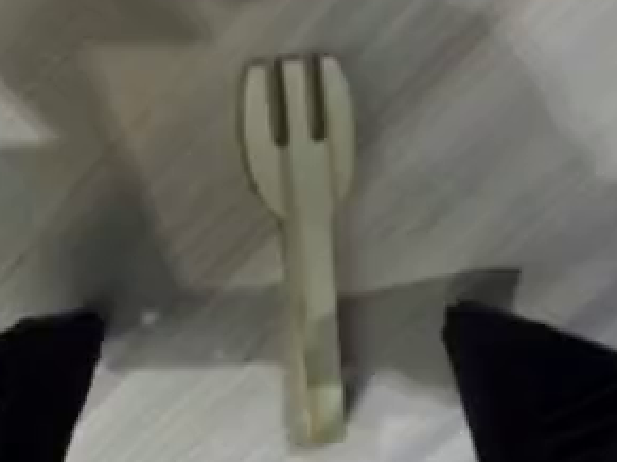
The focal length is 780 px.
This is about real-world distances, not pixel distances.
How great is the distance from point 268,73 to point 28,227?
0.070 meters

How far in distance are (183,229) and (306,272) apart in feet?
0.108

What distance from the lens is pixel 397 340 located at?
0.215 meters

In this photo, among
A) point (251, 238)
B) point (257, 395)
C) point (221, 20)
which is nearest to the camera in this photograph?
point (221, 20)

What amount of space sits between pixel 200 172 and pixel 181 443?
0.284ft

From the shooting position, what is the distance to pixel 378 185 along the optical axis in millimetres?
193

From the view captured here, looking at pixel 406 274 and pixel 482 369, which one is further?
pixel 406 274

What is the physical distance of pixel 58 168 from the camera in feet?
0.597

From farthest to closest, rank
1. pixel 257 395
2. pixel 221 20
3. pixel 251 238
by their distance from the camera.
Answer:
pixel 257 395, pixel 251 238, pixel 221 20

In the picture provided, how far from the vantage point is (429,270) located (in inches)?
8.10

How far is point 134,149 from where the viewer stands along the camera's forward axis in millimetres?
182

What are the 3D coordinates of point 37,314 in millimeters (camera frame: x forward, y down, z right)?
(199, 22, -71)

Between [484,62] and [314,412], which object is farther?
[314,412]

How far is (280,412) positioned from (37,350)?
78mm

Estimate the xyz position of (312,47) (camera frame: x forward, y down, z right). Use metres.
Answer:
(0.176, -0.041, 0.001)

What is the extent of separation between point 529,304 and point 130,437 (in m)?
0.119

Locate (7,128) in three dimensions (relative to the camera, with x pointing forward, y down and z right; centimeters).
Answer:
(17.6, -2.4, -6.9)

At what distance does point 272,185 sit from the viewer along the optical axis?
0.186 meters

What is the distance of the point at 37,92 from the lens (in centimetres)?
17.3

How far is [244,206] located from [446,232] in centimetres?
5.2

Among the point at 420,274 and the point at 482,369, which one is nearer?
the point at 482,369

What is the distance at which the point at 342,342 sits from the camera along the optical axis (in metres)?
0.214

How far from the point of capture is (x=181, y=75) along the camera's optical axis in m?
0.175
